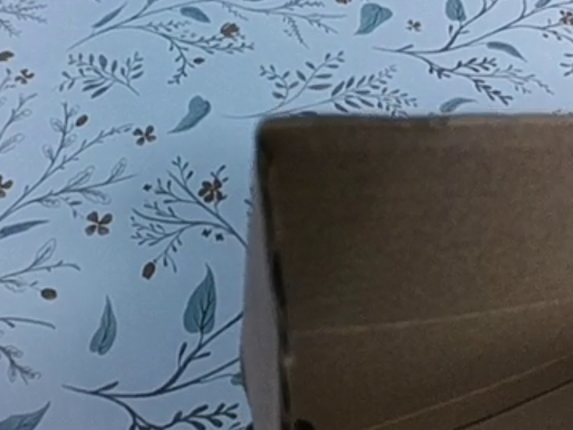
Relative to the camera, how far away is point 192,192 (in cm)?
26.6

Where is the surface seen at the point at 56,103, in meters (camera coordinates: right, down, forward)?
(-0.131, -0.062, 0.286)

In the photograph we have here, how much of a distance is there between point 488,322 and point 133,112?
0.23m

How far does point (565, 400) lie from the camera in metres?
0.22

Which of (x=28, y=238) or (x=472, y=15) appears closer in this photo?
(x=28, y=238)

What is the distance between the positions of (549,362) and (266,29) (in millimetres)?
243

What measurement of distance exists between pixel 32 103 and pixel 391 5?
0.23m

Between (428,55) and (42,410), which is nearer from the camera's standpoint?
(42,410)

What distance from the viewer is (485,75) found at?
30.8 centimetres

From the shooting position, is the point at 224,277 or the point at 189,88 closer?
the point at 224,277

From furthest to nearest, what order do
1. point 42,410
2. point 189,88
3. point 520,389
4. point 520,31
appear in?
point 520,31, point 189,88, point 42,410, point 520,389

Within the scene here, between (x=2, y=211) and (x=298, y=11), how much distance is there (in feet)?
0.69

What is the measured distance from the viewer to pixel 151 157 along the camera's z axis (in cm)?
27.3

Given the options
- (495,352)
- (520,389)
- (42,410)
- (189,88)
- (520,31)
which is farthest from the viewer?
(520,31)

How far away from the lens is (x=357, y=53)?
0.31m

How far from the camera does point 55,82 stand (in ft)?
0.96

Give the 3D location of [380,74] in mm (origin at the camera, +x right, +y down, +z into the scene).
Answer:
(54, -81, 304)

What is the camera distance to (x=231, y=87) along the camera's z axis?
0.969 feet

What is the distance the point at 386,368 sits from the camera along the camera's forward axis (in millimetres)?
127

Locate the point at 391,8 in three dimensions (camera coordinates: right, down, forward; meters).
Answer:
(0.068, -0.132, 0.329)

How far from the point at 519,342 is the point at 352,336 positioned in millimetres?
61

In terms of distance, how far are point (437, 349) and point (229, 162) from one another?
0.17m

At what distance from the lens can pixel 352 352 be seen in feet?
0.37
